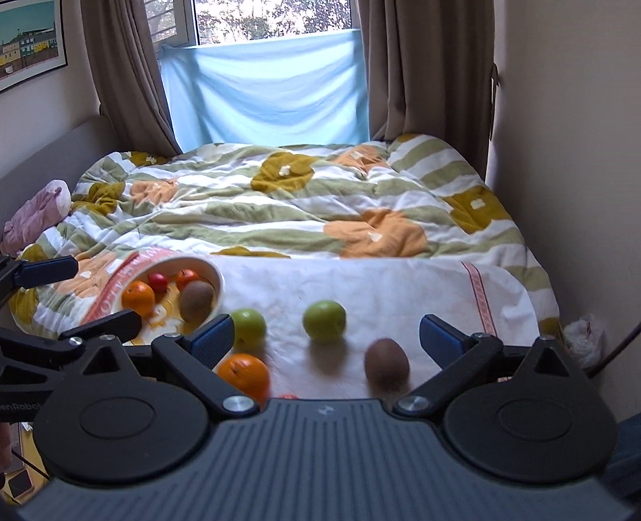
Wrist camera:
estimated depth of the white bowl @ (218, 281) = 0.42 m.
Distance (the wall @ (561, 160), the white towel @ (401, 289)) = 0.80 m.
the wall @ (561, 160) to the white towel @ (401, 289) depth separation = 0.29 m.
